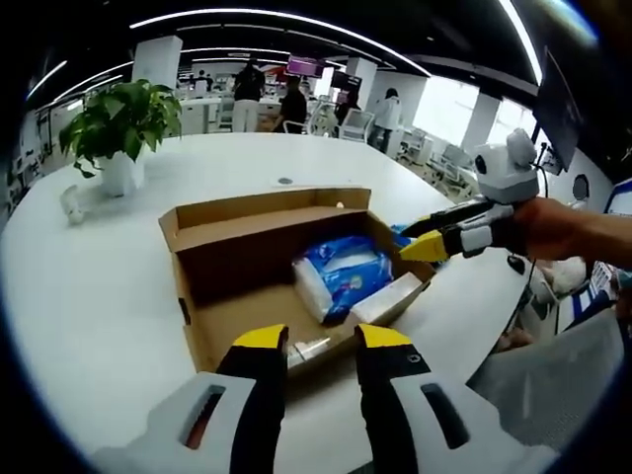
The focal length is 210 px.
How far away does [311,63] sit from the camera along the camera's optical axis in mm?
2449

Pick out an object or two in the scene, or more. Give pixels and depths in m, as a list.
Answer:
- open shoe box (267, 268): 0.279 m

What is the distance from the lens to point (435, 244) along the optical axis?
0.18 metres

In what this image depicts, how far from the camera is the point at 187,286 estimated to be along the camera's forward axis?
0.642ft

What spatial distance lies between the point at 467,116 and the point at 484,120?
45.3 cm

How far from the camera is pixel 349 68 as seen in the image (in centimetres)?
501.7

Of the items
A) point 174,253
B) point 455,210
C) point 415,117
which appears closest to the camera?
point 174,253

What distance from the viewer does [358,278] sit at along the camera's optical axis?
266 mm

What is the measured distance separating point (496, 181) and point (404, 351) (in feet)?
0.61

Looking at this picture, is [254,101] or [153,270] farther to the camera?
[254,101]

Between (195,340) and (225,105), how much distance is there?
10.141 ft

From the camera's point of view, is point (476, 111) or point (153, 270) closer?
point (153, 270)

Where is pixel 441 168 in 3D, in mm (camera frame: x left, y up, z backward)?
(-2275, 1300, -3427)

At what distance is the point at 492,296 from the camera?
1.180 ft

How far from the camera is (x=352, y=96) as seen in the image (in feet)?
9.73

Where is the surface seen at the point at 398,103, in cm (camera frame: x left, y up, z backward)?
(-140.0, 249.2, -317.8)

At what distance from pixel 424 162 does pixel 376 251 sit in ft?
14.74

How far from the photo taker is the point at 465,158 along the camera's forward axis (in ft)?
10.97
